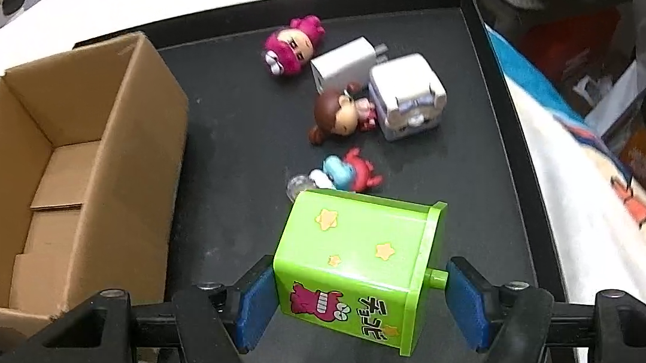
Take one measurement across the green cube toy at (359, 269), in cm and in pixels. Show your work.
Actual size ≈ 4.4 cm
Edge pixels: (338, 331), (385, 198)
Size in pixels = √((385 - 338)² + (331 - 198)²) = 141 px
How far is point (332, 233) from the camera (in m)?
0.132
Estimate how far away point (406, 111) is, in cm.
30.3
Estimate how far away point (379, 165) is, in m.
0.320
